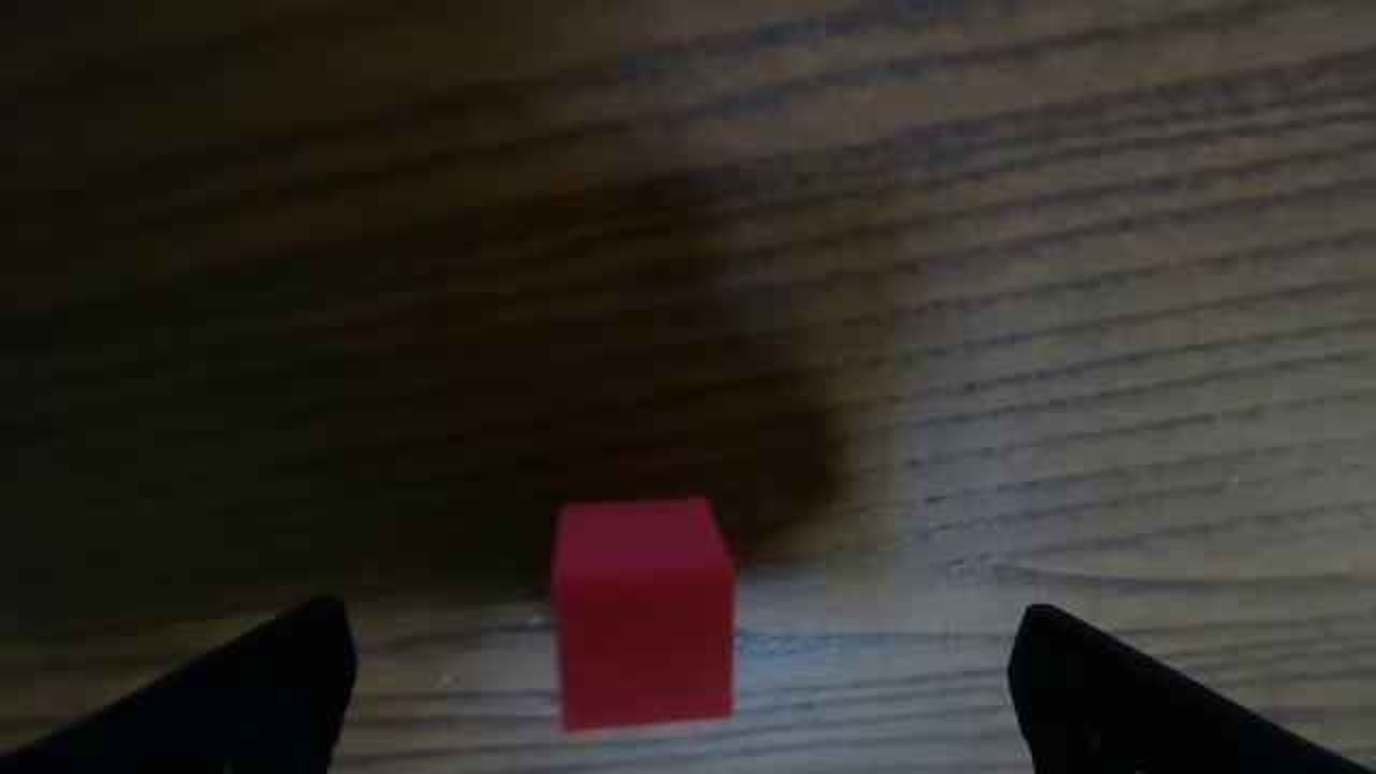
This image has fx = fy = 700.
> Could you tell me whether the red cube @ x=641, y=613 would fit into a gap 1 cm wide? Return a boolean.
False
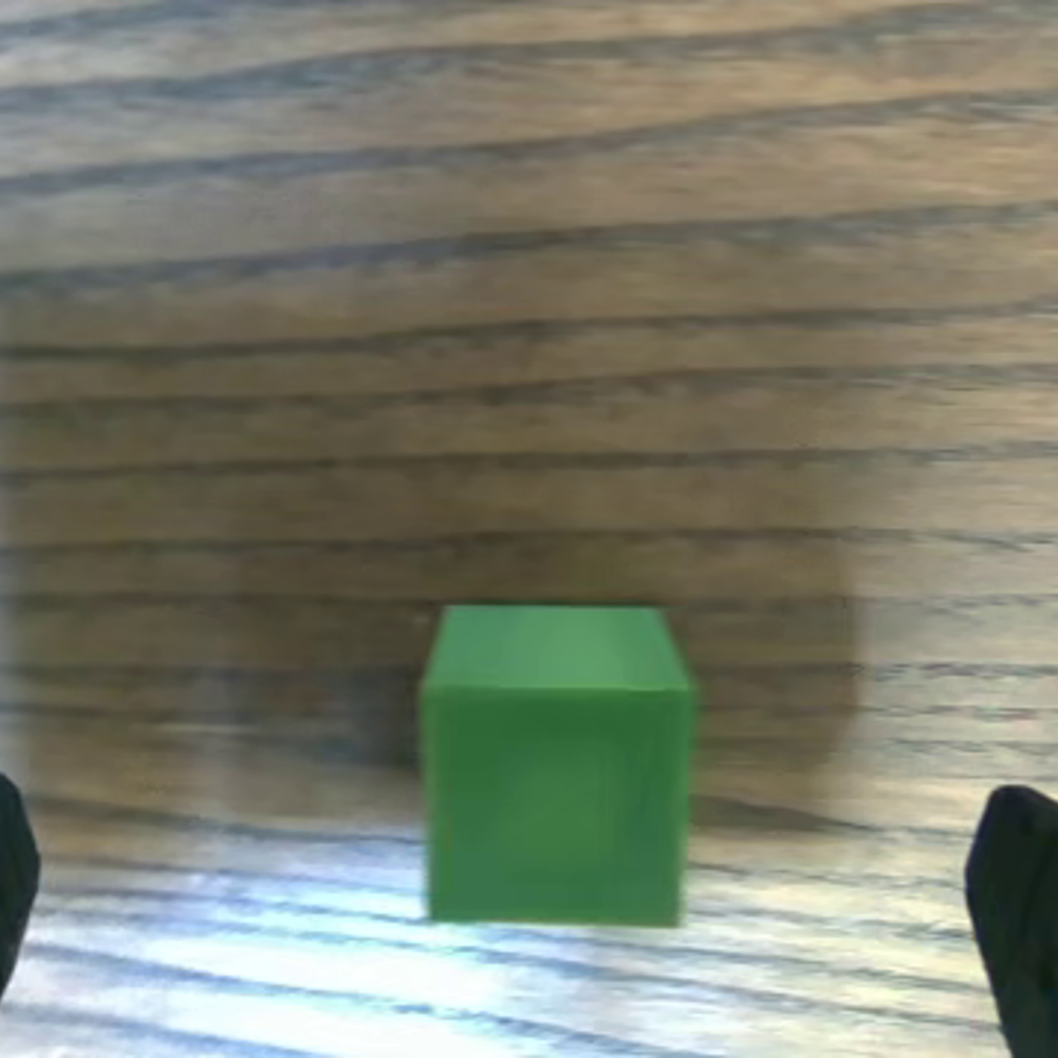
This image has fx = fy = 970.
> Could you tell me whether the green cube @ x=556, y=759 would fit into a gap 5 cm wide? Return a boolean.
True
